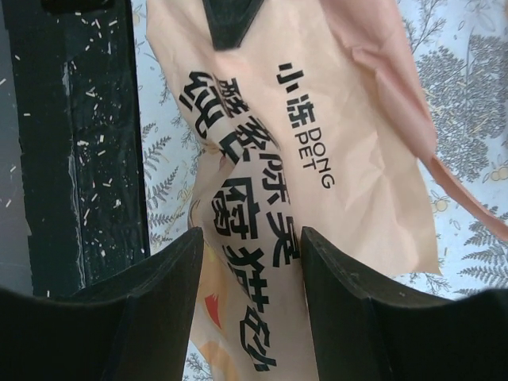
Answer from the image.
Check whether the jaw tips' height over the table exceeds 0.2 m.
Nope.
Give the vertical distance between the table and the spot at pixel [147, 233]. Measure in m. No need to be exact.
0.00 m.
